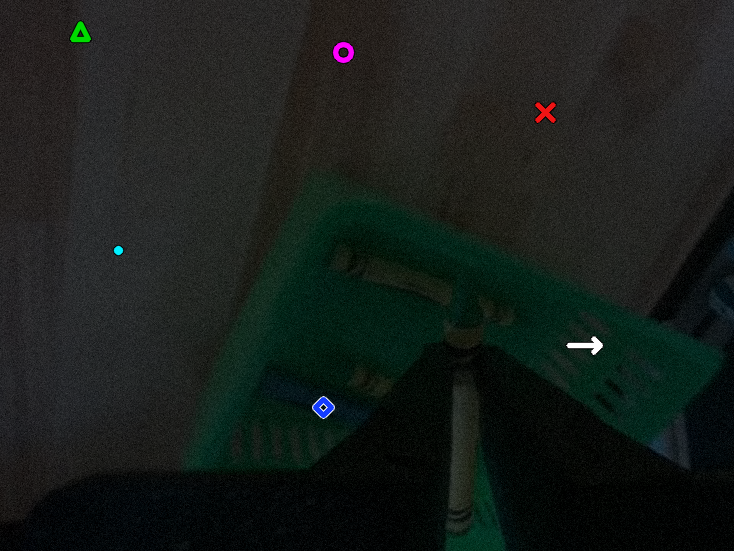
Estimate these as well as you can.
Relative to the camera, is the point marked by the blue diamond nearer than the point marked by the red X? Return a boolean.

False

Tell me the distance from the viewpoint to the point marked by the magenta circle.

12.6 cm

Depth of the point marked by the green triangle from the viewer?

11.1 cm

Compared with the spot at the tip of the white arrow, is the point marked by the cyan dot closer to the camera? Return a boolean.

True

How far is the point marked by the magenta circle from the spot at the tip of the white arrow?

13.2 cm

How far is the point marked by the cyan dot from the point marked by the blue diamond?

8.6 cm

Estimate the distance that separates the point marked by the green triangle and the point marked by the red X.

12.3 cm

